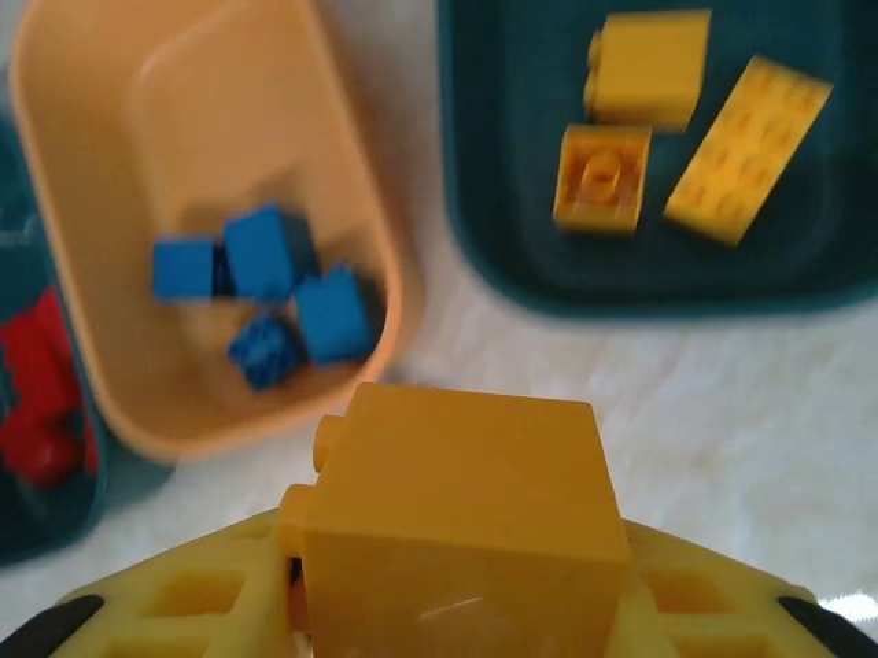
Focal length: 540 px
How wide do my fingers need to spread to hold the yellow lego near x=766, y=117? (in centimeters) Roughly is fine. The yellow lego near x=766, y=117: about 3cm.
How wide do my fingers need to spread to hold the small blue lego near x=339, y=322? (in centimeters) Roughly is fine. The small blue lego near x=339, y=322: about 4cm.
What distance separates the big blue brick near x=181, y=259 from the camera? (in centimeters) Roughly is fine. 28cm, roughly.
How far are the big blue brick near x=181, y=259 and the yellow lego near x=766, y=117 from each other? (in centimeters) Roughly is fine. About 27cm.
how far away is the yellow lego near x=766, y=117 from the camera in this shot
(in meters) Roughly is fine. The yellow lego near x=766, y=117 sits about 0.21m away.
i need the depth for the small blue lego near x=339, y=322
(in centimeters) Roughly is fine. Depth: 25cm.
